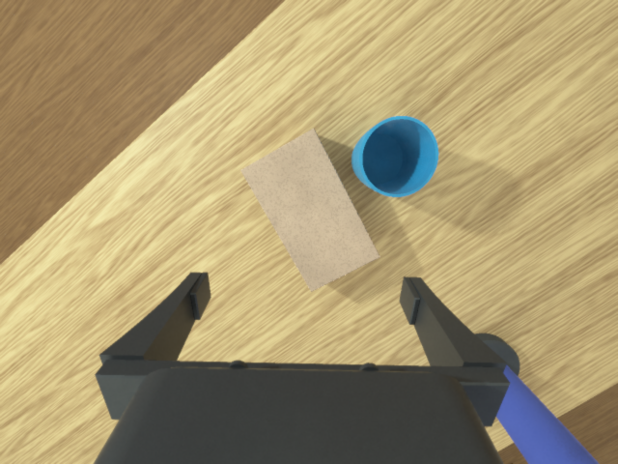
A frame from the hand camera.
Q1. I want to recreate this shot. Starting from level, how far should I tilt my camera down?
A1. About 77 degrees.

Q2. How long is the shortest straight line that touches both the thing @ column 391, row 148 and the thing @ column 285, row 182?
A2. About 1.8 cm.

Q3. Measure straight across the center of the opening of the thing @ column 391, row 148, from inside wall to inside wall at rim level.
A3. About 6.6 cm.

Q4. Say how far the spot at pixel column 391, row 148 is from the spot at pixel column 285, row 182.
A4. About 13.5 cm.

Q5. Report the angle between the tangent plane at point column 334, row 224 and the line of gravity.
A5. About 90 degrees.

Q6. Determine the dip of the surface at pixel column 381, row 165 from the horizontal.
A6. About 0 degrees.

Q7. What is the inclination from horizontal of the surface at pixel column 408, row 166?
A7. About 86 degrees.

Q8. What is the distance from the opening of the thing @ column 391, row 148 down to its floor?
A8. About 8.6 cm.

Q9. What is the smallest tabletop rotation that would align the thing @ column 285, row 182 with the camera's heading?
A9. About 31 degrees.

